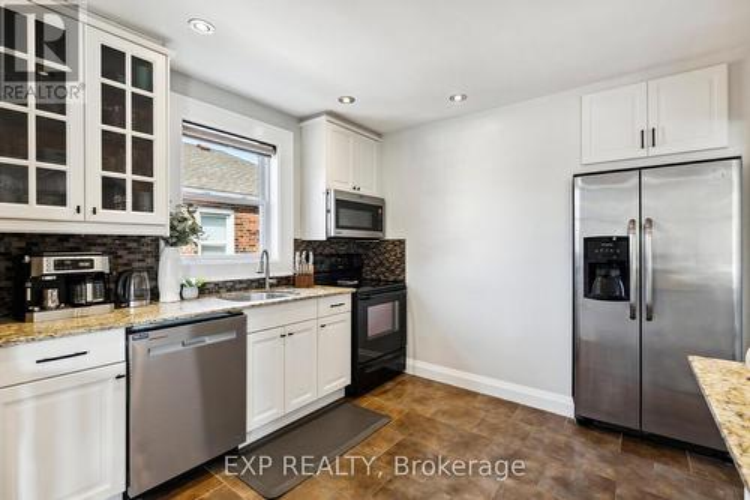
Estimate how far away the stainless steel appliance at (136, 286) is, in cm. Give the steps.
Edge pixels: (133, 269), (133, 307)
Real size ≈ 22.8 cm
Size in pixels = 307 - 269 = 38 px
Focal length ≈ 360 px
Depth = focal length * real size / size in pixels = 360 * 22.8 / 38 = 216.0 cm
